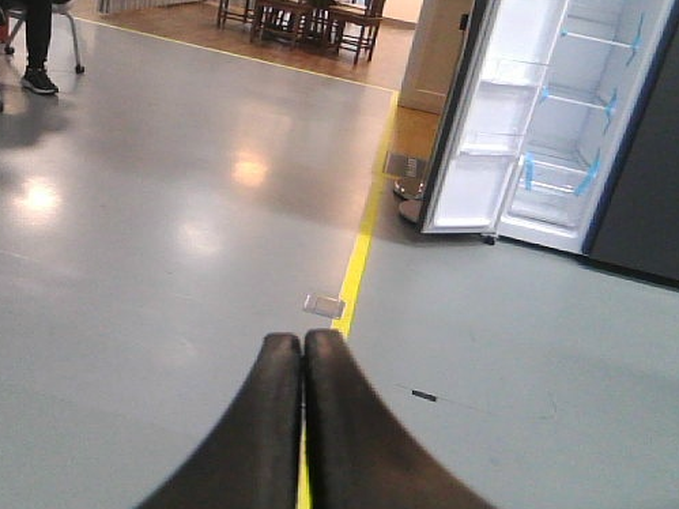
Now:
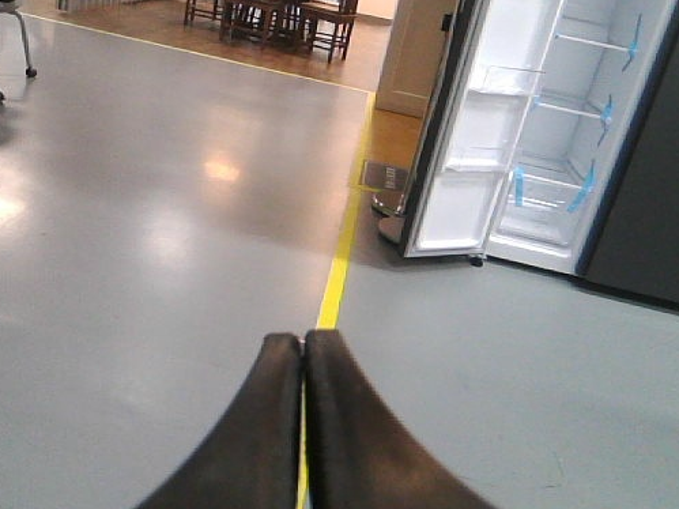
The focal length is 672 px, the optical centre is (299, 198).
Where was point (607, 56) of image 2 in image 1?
[613, 53]
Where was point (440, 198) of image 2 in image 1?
[454, 179]
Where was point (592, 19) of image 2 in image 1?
[599, 19]
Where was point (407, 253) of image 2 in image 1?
[424, 230]
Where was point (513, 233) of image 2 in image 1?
[523, 215]
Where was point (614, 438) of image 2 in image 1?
[604, 386]
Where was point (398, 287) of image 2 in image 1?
[415, 259]
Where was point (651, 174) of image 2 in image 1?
[650, 161]
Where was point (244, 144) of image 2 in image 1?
[275, 136]
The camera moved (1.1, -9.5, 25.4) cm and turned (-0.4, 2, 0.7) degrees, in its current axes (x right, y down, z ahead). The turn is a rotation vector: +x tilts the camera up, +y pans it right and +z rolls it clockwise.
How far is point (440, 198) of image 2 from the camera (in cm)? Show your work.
In image 1: (454, 179)
Lens distortion: small
Corrected for the turn = (454, 179) rotated by (0.4, -2, -0.7) degrees = (429, 173)
Parallax in y = 173 - 198 = -25 px
Pixels from centre = 173 - 198 = -25 px
Depth = (focal length * move down - pixels from centre * move ahead) / parallax = (672 * (-9.5) - (-25) * 25.4) / (-25) = (-6384 - (-635)) / (-25) = -5749 / (-25) = 230.0 cm
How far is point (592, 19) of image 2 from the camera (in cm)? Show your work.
In image 1: (599, 19)
Lens distortion: small
Corrected for the turn = (599, 19) rotated by (0.4, -2, -0.7) degrees = (570, 13)
Parallax in x = 570 - 592 = -22 px
Pixels from centre = 570 - 299 = 271 px
Depth = (focal length * move right - pixels from centre * move ahead) / parallax = (672 * 1.1 - 271 * 25.4) / (-22) = (739.2 - 6883.4) / (-22) = -6144.2 / (-22) = 279.3 cm
